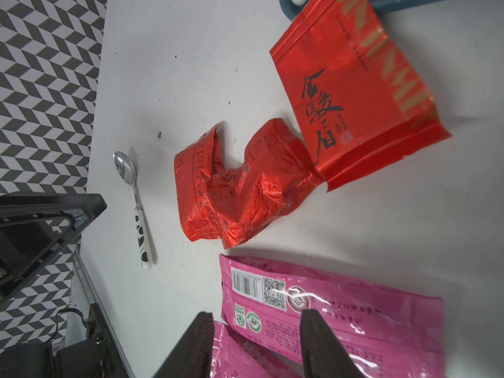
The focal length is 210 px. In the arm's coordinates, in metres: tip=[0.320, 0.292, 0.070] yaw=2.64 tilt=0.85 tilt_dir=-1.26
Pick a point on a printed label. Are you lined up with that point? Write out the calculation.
Printed label: at (239, 310)
Spot straight below the gripper: (294, 291)
Gap right in the picture ~ -0.044 m
Gap up in the picture ~ -0.023 m
Picture right, in the arm's axes = (cos(yaw), sin(yaw)) = (cos(2.64), sin(2.64)) = (-0.877, 0.481)
Picture up, in the arm's axes = (-sin(yaw), cos(yaw)) = (-0.481, -0.877)
Move = gap right * picture right + gap up * picture up = -0.044 * (-0.877, 0.481) + (-0.023) * (-0.481, -0.877) = (0.050, -0.001) m
Target = tip + move = (0.320, 0.292) + (0.050, -0.001) = (0.370, 0.291) m
Distance to move = sqrt(0.050**2 + (-0.001)**2) = 0.050 m
Lined up (within 0.02 m)? 0.050 >= 0.02, so no
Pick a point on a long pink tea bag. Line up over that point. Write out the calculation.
Long pink tea bag: at (386, 323)
Spot straight below the gripper: (294, 291)
Gap right in the picture ~ 0.045 m
Gap up in the picture ~ -0.006 m
Picture right, in the arm's axes = (cos(yaw), sin(yaw)) = (cos(2.64), sin(2.64)) = (-0.877, 0.481)
Picture up, in the arm's axes = (-sin(yaw), cos(yaw)) = (-0.481, -0.877)
Move = gap right * picture right + gap up * picture up = 0.045 * (-0.877, 0.481) + (-0.006) * (-0.481, -0.877) = (-0.037, 0.027) m
Target = tip + move = (0.320, 0.292) + (-0.037, 0.027) = (0.283, 0.319) m
Distance to move = sqrt((-0.037)**2 + 0.027**2) = 0.046 m
Lined up to begin with (within 0.02 m)? 0.046 >= 0.02, so no
